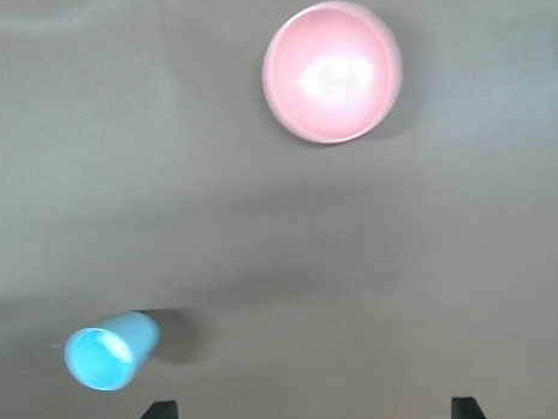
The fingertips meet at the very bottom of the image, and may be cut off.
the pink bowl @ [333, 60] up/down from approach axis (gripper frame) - 0.21 meters up.
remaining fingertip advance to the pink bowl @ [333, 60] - 0.36 meters.
